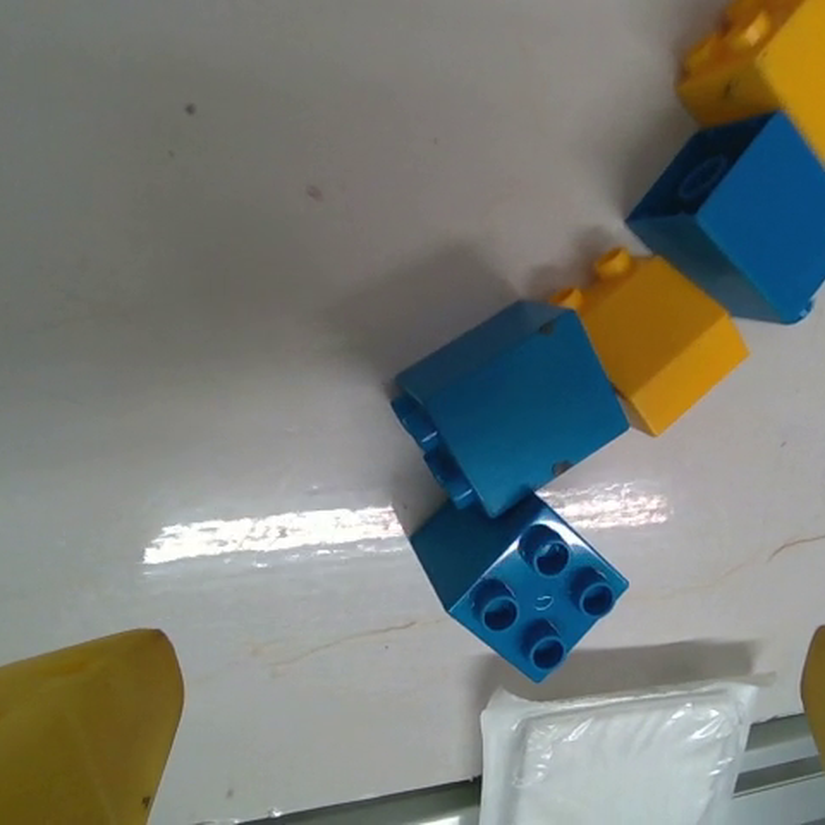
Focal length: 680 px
(1) Do you think the small blue brick at (518, 576) is too wide for the gripper fingers if they open to 6 cm? True or false?
Solution: False.
(2) With the small blue brick at (518, 576) as the goal, is the required motion of the yellow brick at (667, 342) to the left or to the right in the image?
Solution: Left.
(3) To get to the blue plastic brick at (746, 213), does the small blue brick at (518, 576) need to travel up or down in the frame?
Solution: Up.
(4) The blue plastic brick at (746, 213) is fixed in place; which horizontal direction should the small blue brick at (518, 576) be shifted to reach it?
Solution: Right.
(5) In this photo, which way must the yellow brick at (667, 342) travel vertically to reach the small blue brick at (518, 576): up or down?
Solution: Down.
